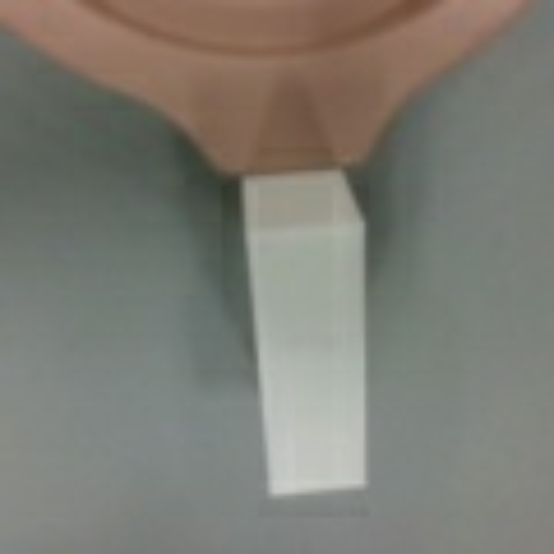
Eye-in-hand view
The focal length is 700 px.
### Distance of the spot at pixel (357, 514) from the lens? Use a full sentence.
From where the picture was taken, the spot at pixel (357, 514) is about 7.9 inches away.

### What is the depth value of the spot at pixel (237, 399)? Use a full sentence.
In this image, the depth of the spot at pixel (237, 399) is roughly 7.1 inches.

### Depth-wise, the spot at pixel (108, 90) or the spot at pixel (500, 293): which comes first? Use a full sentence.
Checking the spot at pixel (108, 90) against the spot at pixel (500, 293), the one with less depth is the spot at pixel (108, 90).

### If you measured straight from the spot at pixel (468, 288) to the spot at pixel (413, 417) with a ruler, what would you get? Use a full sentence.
Between the spot at pixel (468, 288) and the spot at pixel (413, 417), the distance is 1.6 inches.

